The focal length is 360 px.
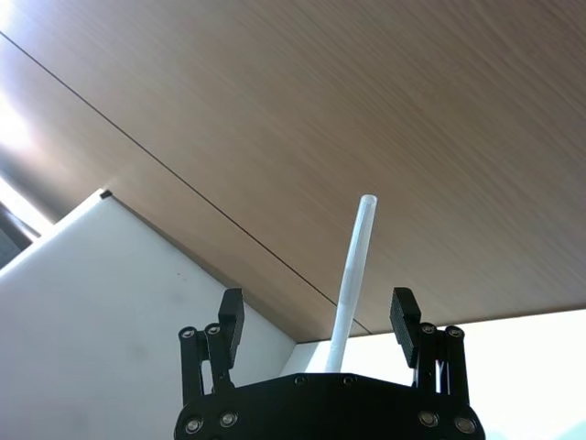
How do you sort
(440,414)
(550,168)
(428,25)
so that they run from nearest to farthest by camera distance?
(440,414), (428,25), (550,168)

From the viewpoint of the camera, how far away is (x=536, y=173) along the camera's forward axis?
31.5 cm

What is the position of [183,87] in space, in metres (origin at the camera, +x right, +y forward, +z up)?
(-0.146, 0.471, 0.175)

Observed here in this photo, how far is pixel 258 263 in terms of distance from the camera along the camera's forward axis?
2.487ft

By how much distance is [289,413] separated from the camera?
0.364 ft

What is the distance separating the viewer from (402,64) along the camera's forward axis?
305 millimetres

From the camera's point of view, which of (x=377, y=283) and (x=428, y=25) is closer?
(x=428, y=25)

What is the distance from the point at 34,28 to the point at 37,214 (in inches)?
50.15

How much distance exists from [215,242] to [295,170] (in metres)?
0.376

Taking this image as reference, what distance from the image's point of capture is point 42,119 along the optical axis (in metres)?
0.788

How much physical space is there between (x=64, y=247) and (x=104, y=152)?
0.847 feet

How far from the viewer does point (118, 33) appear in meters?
0.459

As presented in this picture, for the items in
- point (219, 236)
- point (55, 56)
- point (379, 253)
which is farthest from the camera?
point (219, 236)

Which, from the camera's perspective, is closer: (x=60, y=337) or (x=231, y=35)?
(x=231, y=35)

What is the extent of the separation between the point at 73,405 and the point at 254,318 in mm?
446

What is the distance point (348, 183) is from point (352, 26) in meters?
0.187

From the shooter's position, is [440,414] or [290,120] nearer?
[440,414]

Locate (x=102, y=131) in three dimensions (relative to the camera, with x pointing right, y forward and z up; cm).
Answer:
(-36.7, 68.2, 16.9)

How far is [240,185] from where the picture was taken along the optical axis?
0.575m

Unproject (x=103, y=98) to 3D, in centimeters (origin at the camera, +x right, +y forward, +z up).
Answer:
(-31.9, 59.3, 20.2)

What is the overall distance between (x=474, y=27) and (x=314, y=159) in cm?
22.6

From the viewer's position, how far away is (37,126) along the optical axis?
831 mm

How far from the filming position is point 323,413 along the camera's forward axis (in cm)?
11.1
